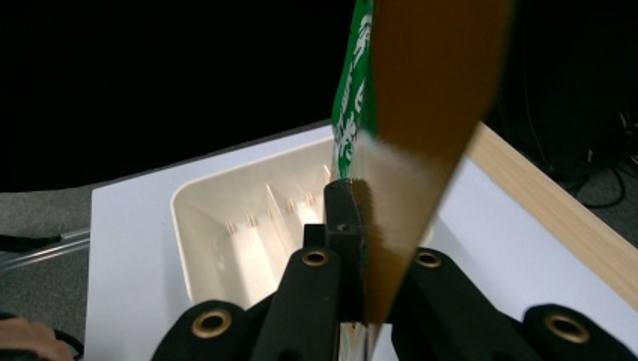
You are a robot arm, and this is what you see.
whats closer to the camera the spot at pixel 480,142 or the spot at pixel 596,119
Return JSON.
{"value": "spot at pixel 480,142"}

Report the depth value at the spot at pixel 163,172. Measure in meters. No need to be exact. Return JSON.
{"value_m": 0.46}

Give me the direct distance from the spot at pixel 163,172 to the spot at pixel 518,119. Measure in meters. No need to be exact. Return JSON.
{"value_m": 1.47}

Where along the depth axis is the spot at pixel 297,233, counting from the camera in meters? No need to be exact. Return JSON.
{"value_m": 0.38}

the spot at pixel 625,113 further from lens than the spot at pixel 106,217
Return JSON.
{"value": true}

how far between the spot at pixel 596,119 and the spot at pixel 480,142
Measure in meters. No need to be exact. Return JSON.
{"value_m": 1.00}

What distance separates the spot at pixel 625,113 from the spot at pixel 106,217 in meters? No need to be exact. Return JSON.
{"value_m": 1.55}

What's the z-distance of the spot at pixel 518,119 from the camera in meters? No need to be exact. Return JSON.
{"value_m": 1.41}

